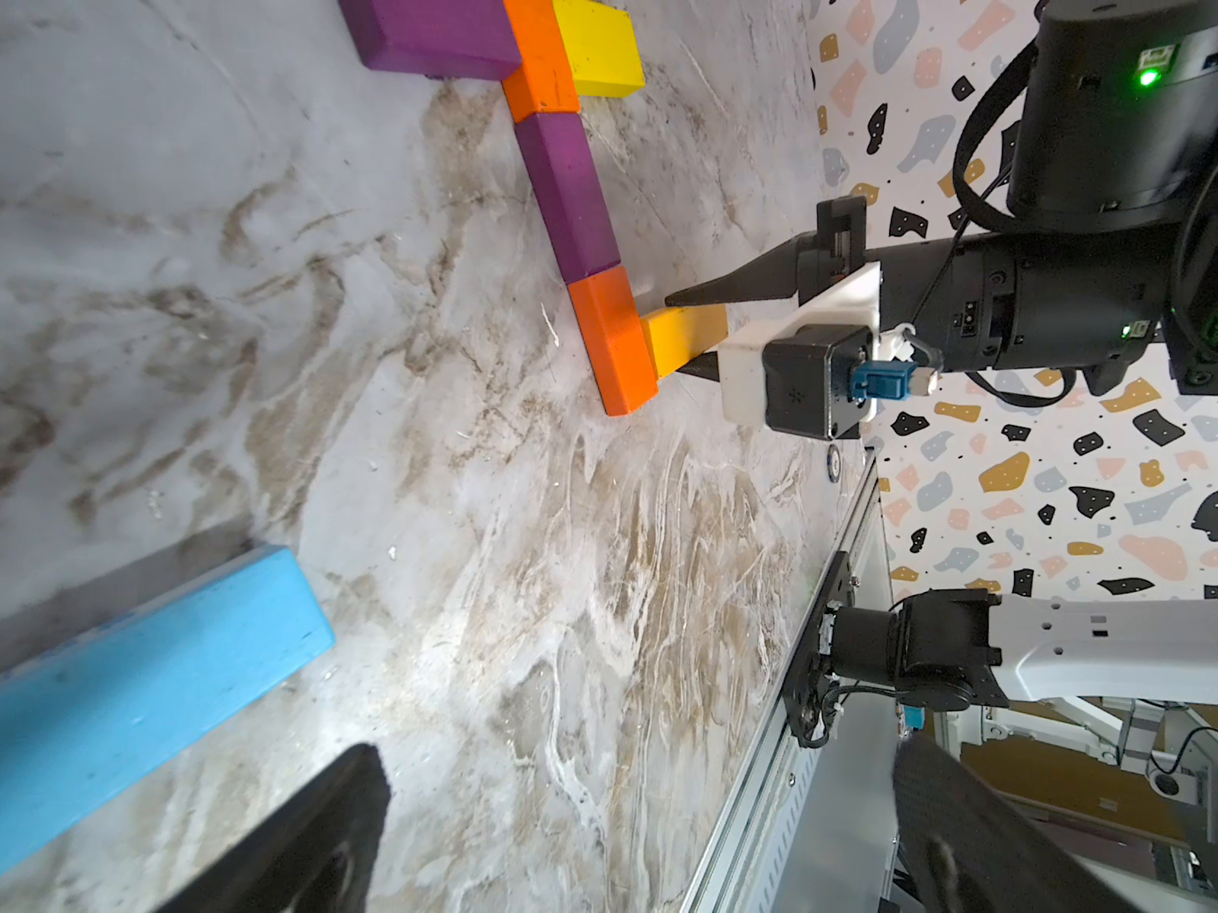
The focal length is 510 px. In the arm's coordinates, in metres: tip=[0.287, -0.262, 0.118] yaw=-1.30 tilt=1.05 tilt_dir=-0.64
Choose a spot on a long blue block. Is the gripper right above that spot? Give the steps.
Long blue block: at (37, 746)
Going straight down, the gripper lands at: (362, 671)
Error right in the picture ≈ -0.066 m
Error up in the picture ≈ 0.004 m
Picture right, in the arm's axes = (cos(yaw), sin(yaw)) = (cos(-1.30), sin(-1.30)) = (0.267, -0.964)
Picture up, in the arm's axes = (-sin(yaw), cos(yaw)) = (0.964, 0.267)
Move = error right × picture right + error up × picture up = -0.066 × (0.267, -0.964) + 0.004 × (0.964, 0.267) = (-0.014, 0.065) m
Target = tip + move = (0.287, -0.262) + (-0.014, 0.065) = (0.273, -0.197) m
Distance to move = √((-0.014)² + 0.065²) = 0.066 m
Lined up (within 0.02 m)? 0.066 ≥ 0.02, so no
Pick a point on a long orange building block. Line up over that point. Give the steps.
Long orange building block: at (540, 90)
Going straight down, the gripper lands at: (362, 671)
Error right in the picture ≈ 0.049 m
Error up in the picture ≈ 0.202 m
Picture right, in the arm's axes = (cos(yaw), sin(yaw)) = (cos(-1.30), sin(-1.30)) = (0.267, -0.964)
Picture up, in the arm's axes = (-sin(yaw), cos(yaw)) = (0.964, 0.267)
Move = error right × picture right + error up × picture up = 0.049 × (0.267, -0.964) + 0.202 × (0.964, 0.267) = (0.208, 0.007) m
Target = tip + move = (0.287, -0.262) + (0.208, 0.007) = (0.495, -0.255) m
Distance to move = √(0.208² + 0.007²) = 0.208 m
Already lined up (within 0.02 m)? 0.208 ≥ 0.02, so no
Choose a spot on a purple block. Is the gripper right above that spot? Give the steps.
Purple block: at (550, 135)
Going straight down, the gripper lands at: (362, 671)
Error right in the picture ≈ 0.056 m
Error up in the picture ≈ 0.189 m
Picture right, in the arm's axes = (cos(yaw), sin(yaw)) = (cos(-1.30), sin(-1.30)) = (0.267, -0.964)
Picture up, in the arm's axes = (-sin(yaw), cos(yaw)) = (0.964, 0.267)
Move = error right × picture right + error up × picture up = 0.056 × (0.267, -0.964) + 0.189 × (0.964, 0.267) = (0.197, -0.004) m
Target = tip + move = (0.287, -0.262) + (0.197, -0.004) = (0.484, -0.266) m
Distance to move = √(0.197² + (-0.004)²) = 0.197 m
Lined up (within 0.02 m)? 0.197 ≥ 0.02, so no
